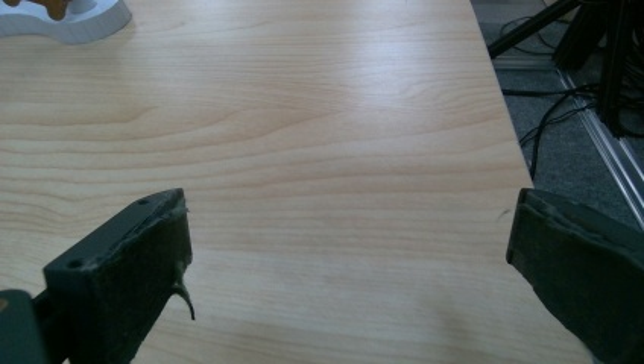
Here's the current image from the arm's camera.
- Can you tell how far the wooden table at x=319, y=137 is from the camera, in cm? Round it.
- 17 cm
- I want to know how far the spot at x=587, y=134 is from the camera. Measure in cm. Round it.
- 105 cm
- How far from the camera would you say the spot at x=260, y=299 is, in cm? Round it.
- 12 cm
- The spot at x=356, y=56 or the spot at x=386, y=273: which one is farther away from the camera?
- the spot at x=356, y=56
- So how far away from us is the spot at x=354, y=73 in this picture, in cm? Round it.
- 20 cm
